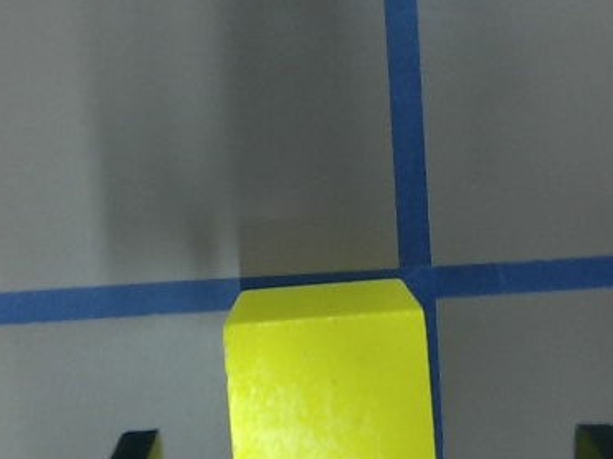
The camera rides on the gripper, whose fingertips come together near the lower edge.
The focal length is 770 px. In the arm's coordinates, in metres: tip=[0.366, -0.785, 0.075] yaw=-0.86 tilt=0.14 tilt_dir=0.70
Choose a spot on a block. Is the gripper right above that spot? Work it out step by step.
Block: at (327, 360)
Going straight down, the gripper lands at: (357, 417)
Offset right in the image ≈ -0.007 m
Offset up in the image ≈ 0.014 m
Image right, in the arm's axes = (cos(yaw), sin(yaw)) = (cos(-0.86), sin(-0.86)) = (0.652, -0.758)
Image up, in the arm's axes = (-sin(yaw), cos(yaw)) = (0.758, 0.652)
Move = offset right * image right + offset up * image up = -0.007 * (0.652, -0.758) + 0.014 * (0.758, 0.652) = (0.006, 0.014) m
Target = tip + move = (0.366, -0.785) + (0.006, 0.014) = (0.372, -0.771) m
Length of the move = sqrt(0.006^2 + 0.014^2) = 0.015 m
Lined up (within 0.02 m)? 0.015 < 0.02, so yes
